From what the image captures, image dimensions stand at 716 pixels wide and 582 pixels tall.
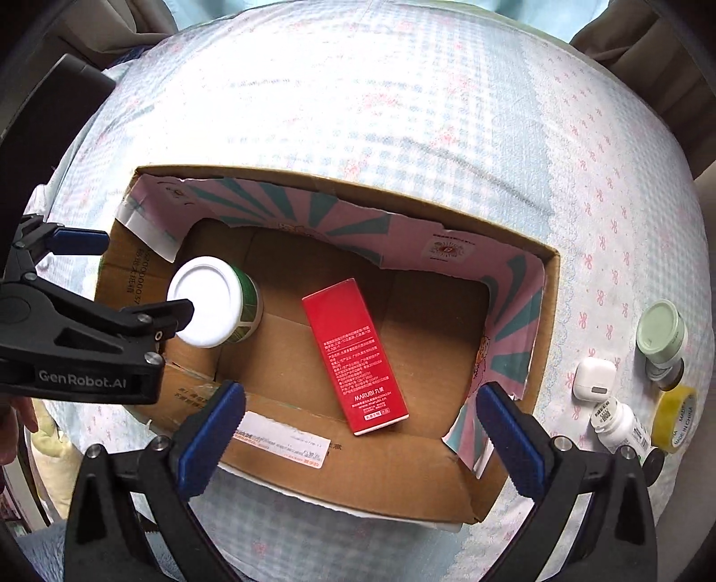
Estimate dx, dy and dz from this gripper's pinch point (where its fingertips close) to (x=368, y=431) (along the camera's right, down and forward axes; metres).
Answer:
(0.006, 0.051, 0.048)

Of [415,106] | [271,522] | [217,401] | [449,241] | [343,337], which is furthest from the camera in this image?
[415,106]

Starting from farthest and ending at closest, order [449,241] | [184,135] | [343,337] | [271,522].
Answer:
[184,135]
[271,522]
[343,337]
[449,241]

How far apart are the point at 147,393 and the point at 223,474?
8.25 inches

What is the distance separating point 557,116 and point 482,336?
0.31 meters

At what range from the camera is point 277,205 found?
17.6 cm

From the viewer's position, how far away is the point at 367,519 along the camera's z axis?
0.661 feet

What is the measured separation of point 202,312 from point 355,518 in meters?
0.23

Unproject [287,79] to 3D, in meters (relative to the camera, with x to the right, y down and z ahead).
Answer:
(-0.092, -0.290, 0.252)

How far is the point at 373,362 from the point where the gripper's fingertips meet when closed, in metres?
0.05

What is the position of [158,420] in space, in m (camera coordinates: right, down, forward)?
(-0.132, 0.075, 0.133)

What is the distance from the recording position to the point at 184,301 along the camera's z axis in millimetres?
127

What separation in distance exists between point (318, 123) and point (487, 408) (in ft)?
0.95

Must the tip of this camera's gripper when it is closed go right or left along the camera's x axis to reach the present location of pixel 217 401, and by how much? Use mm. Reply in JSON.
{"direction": "left", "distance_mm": 53}

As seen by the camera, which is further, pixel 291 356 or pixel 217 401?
pixel 291 356

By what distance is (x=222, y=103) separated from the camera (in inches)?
10.27

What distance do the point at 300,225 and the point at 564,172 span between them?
0.934 ft

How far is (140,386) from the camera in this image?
0.07 metres

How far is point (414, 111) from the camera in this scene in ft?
0.76

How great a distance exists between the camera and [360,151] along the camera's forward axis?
0.23 m

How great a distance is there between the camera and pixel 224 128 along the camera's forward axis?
0.837 feet

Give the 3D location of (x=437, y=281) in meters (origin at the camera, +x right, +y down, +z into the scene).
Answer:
(0.064, -0.020, 0.216)

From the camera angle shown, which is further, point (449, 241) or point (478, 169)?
point (478, 169)

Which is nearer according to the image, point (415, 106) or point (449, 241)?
point (449, 241)

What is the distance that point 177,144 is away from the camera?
263 millimetres

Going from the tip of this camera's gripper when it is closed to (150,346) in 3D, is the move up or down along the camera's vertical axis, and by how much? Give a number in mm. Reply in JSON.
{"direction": "up", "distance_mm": 21}

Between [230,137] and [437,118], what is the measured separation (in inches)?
9.24
